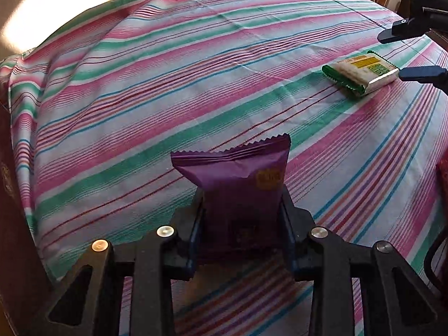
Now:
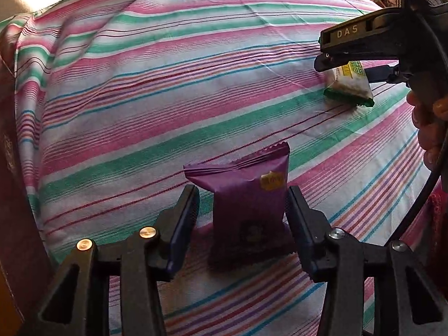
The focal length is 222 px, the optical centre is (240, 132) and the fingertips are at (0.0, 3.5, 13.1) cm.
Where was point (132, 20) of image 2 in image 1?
[111, 46]
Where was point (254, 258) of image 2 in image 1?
[245, 253]
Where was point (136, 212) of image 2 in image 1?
[122, 218]
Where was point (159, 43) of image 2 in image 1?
[138, 62]
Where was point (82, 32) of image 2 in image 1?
[67, 64]
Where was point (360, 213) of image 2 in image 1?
[360, 194]
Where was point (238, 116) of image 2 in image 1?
[217, 116]
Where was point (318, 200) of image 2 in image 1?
[311, 185]
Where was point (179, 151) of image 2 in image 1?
[161, 155]
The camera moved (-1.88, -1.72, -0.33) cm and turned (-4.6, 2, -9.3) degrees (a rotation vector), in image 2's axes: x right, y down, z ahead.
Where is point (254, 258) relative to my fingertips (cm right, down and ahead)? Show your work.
In image 1: (245, 253)
Lens distortion: too large to triangulate
Depth ≈ 11.3 cm
Right of the camera ≈ 0.8 cm
Down from the camera ≈ 7.3 cm
Offset = (right, down, depth) − fingertips = (0.8, 7.3, 11.3) − (0.0, 3.5, 13.1) = (0.8, 3.8, -1.8) cm
Between the fingers? no
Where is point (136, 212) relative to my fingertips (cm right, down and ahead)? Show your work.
In image 1: (122, 218)
Lens distortion: large, but it mostly cancels out here
With the camera's turn undone = (122, 218) rotated by (4.6, -2, 9.3) degrees = (104, 179)
Shift in y = 179 − 212 = -33 px
Pixels from centre = 179 − 132 = 47 px
Depth = (focal length × move down − pixels from centre × move ahead) / shift = (222 × (-1.72) − 47 × (-0.33)) / (-33) = (-381.84 − (-15.51)) / (-33) = -366.33 / (-33) = 11.1 cm
Right of the camera ≈ -6.0 cm
Down from the camera ≈ 4.6 cm
Offset = (right, down, depth) − fingertips = (-6.0, 4.6, 11.1) − (0.0, 3.5, 13.1) = (-6.0, 1.1, -2.0) cm
Between the fingers? no
